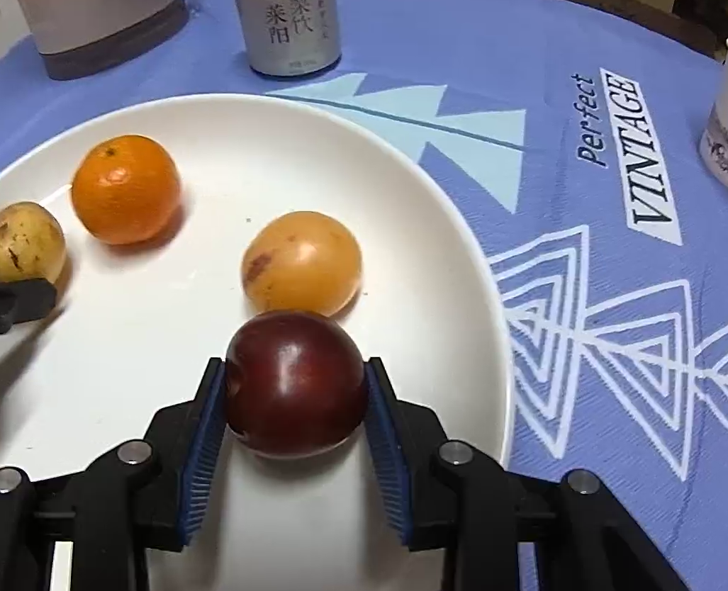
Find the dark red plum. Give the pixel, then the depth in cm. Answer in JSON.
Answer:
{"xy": [295, 382], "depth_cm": 10.0}

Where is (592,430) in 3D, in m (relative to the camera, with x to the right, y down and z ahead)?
(0.085, 0.050, 0.139)

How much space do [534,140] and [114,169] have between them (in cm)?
21.2

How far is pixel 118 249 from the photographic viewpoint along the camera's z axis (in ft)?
0.554

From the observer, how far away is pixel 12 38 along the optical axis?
810 mm

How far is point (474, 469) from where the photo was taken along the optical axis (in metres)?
0.075

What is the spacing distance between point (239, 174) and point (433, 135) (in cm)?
10.6

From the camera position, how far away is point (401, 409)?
96 millimetres

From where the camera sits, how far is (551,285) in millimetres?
172

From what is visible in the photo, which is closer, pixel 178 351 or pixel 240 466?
pixel 240 466

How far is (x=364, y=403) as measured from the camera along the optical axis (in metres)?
0.110

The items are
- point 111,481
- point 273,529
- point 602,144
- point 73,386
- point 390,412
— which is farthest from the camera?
point 602,144

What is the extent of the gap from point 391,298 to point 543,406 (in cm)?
6.8

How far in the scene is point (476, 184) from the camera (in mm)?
202

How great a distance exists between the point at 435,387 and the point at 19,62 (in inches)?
20.79

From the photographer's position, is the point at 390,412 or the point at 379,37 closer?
the point at 390,412

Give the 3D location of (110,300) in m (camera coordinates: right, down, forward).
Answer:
(-0.102, 0.004, 0.156)

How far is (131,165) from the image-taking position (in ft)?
0.472
